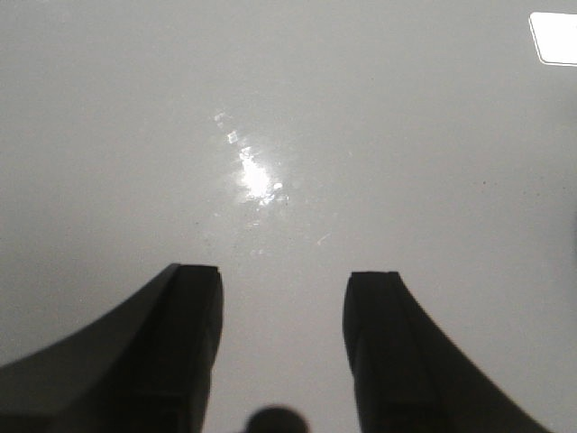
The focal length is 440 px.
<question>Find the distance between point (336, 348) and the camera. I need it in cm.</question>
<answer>30.2 cm</answer>
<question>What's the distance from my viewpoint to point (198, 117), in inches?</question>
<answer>15.3 in</answer>
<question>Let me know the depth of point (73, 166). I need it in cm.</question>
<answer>36.4 cm</answer>
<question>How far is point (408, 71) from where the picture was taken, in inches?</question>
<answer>16.6 in</answer>
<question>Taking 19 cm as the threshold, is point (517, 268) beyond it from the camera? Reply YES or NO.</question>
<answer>YES</answer>
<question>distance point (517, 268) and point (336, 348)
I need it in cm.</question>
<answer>15.0 cm</answer>
